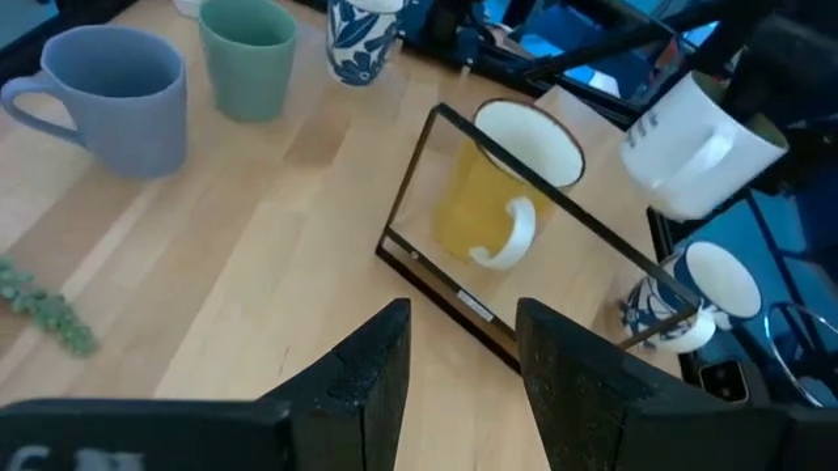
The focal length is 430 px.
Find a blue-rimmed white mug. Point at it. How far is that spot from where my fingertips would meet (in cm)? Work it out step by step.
Where the fingertips would meet: pixel (462, 313), depth ≈ 11.0 cm
Blue-rimmed white mug: pixel (362, 28), depth ≈ 47.4 cm
Ahead = object depth - fingertip depth = 47.4 - 11.0 = 36.4 cm
Right of the fingertips ≈ -7.9 cm
Down from the fingertips ≈ -25.7 cm
Distance = sqrt(ahead^2 + right^2 + down^2) = sqrt(36.4^2 + (-7.9)^2 + (-25.7)^2) = 45.3 cm
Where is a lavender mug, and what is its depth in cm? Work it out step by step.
Location: (114, 76)
Edges: (81, 146), (143, 32)
Size in pixels = sqrt((143 - 81)^2 + (146 - 32)^2) = 130 px
Physical size ≈ 10.6 cm
Distance from the camera = focal length * physical size / size in pixels = 430 * 10.6 / 130 = 35.1 cm
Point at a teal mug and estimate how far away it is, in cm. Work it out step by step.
Location: (249, 26)
Edges: (207, 60), (292, 60)
Size in pixels = 292 - 207 = 85 px
Physical size ≈ 7.8 cm
Distance from the camera = focal length * physical size / size in pixels = 430 * 7.8 / 85 = 39.5 cm
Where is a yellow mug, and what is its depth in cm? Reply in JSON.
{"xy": [492, 208], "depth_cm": 31.5}
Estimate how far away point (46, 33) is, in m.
0.420
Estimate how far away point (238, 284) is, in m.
0.351
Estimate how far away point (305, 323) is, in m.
0.350
